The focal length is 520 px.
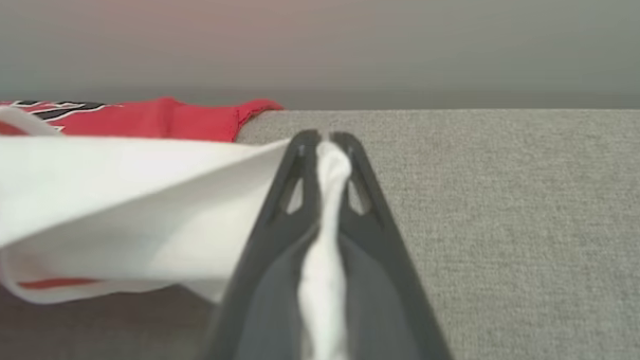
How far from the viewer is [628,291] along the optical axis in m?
0.19

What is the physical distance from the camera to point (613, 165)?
22.8cm

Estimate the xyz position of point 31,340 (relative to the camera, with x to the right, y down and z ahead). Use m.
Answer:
(-0.105, 0.058, 0.194)

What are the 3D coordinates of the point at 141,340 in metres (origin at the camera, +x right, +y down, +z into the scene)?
(-0.063, 0.056, 0.191)

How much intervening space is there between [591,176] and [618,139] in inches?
1.23

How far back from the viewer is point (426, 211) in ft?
0.71

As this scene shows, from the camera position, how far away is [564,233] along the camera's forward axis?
20.6 centimetres

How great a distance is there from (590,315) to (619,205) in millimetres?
53

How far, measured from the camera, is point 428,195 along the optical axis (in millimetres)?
223

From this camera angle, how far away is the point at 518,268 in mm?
198

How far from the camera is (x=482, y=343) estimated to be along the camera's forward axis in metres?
0.18

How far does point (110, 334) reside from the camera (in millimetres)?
193

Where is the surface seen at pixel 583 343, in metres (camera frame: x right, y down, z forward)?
(0.086, 0.053, 0.179)

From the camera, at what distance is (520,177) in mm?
226
